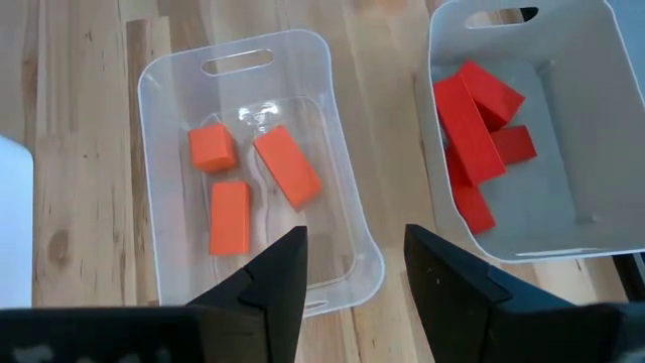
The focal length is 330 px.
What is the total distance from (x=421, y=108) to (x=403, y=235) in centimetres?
11.7

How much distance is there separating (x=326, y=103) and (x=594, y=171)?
0.238 metres

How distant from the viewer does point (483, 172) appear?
10.50 inches

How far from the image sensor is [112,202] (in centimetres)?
29.4

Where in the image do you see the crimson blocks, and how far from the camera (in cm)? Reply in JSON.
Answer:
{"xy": [476, 131], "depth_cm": 26.8}

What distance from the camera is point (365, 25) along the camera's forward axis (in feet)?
1.114

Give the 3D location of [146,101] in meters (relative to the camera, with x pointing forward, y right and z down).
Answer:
(0.234, -0.131, -0.059)

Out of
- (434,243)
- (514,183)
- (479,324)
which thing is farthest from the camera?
(514,183)

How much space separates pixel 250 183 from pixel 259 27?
0.165 metres

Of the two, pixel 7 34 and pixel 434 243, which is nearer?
pixel 434 243

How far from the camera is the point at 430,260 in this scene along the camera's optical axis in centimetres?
8.3

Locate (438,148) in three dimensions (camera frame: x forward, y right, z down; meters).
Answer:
(0.253, 0.086, -0.026)

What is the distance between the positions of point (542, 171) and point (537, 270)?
9.0cm

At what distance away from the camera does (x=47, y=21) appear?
13.24 inches

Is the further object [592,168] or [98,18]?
[98,18]

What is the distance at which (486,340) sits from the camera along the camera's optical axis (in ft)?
0.200

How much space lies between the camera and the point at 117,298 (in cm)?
27.6

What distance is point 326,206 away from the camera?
296 millimetres
